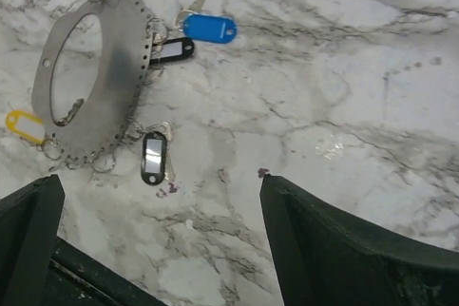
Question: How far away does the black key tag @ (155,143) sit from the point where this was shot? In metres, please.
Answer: ~0.335 metres

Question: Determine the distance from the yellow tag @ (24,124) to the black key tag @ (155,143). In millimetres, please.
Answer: ~143 millimetres

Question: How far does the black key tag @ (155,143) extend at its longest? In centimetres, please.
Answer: ~4.9 centimetres

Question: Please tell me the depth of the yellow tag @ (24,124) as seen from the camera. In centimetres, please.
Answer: ~37.7 centimetres

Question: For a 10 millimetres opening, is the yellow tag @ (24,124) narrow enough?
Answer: no

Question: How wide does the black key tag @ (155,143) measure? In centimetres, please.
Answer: ~2.2 centimetres

